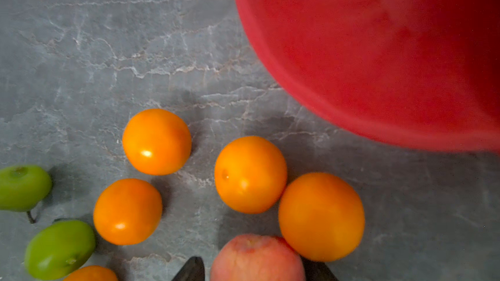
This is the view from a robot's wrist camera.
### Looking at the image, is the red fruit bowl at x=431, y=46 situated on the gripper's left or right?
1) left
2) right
2) right

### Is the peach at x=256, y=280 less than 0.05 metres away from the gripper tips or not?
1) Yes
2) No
1) Yes

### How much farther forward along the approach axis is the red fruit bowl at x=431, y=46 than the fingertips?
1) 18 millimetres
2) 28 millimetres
2) 28 millimetres

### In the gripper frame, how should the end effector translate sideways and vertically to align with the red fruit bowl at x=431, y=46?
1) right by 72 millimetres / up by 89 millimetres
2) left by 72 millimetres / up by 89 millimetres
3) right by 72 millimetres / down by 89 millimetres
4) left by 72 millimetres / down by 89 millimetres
1) right by 72 millimetres / up by 89 millimetres

